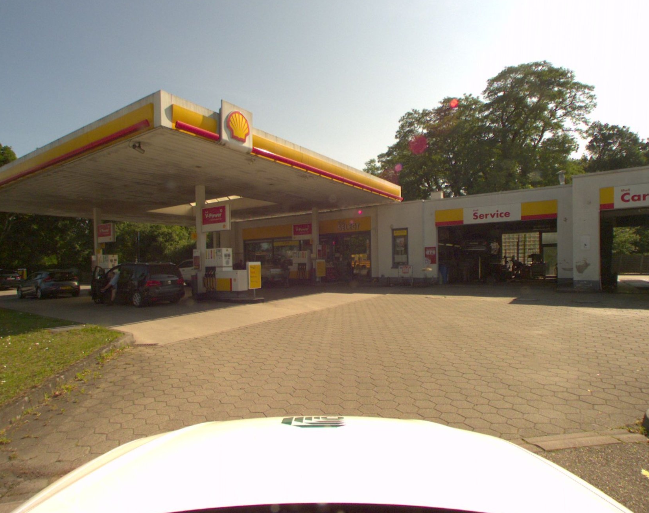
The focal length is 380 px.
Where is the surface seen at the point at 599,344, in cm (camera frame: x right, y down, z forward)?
(474, 150, 676)

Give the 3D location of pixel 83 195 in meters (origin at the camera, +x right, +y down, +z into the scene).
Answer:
(-11.14, -2.78, 17.19)

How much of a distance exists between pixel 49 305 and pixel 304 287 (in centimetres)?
1174

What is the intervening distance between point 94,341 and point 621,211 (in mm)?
18883

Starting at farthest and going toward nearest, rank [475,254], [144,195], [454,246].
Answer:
1. [454,246]
2. [475,254]
3. [144,195]

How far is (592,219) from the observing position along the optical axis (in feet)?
50.4

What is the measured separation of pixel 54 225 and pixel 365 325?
118 feet

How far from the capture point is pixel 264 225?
1075 inches

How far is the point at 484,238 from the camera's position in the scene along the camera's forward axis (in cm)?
2178

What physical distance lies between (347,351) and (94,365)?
408 centimetres

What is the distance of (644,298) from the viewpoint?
1205 cm

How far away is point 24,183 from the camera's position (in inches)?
571

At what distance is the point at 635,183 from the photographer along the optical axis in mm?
14656

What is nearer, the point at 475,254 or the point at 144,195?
the point at 144,195

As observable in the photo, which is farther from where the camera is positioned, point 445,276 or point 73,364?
point 445,276

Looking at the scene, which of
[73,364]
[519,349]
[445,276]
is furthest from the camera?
[445,276]

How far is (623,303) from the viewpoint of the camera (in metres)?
11.2

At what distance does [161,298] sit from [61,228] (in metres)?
27.6

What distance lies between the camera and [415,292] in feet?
54.7

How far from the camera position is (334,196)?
19.7m

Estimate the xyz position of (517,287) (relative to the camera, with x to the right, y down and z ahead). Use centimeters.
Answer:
(832, 136, 1694)

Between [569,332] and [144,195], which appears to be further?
[144,195]

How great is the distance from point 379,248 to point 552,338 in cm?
1493
